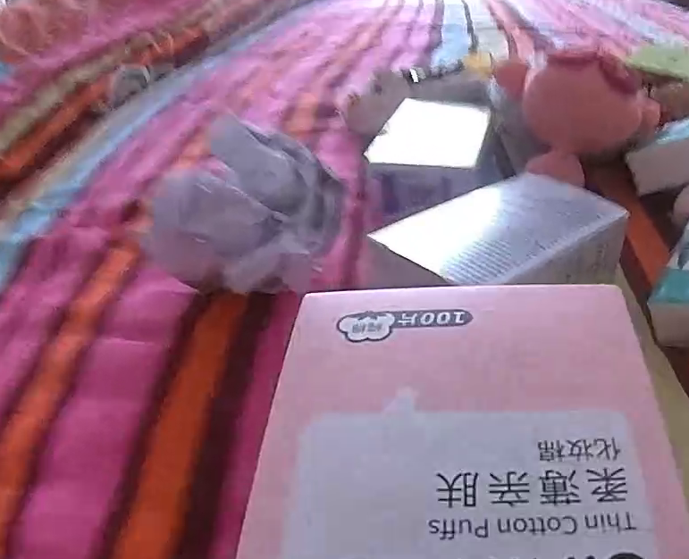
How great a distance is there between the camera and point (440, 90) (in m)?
0.318

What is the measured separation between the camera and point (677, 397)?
0.456 ft

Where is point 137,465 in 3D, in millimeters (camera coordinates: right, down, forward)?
(-65, 52, 151)

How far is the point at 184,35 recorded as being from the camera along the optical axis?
0.597 meters

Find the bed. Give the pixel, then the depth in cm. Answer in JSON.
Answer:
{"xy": [22, 423], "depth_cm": 17.4}

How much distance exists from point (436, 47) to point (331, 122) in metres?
0.221

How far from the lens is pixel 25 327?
8.81 inches

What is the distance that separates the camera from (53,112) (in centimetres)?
42.7

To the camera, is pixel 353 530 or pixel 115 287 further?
pixel 115 287

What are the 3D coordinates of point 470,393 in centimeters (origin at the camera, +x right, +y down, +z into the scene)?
(2.1, 1.9, 9.0)

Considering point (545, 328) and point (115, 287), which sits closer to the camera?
point (545, 328)

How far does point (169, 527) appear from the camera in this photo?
5.21 inches

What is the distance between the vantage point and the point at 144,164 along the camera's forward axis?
0.350m

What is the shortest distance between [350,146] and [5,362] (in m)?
0.216

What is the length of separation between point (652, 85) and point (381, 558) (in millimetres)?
314

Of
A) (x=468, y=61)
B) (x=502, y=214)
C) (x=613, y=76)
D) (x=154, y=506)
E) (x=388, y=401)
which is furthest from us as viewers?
(x=468, y=61)

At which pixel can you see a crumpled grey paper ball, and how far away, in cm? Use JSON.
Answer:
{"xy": [246, 218], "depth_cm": 18.1}

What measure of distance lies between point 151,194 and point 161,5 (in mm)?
435

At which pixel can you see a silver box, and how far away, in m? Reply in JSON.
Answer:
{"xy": [505, 240], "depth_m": 0.161}

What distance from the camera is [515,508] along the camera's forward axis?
7.1cm
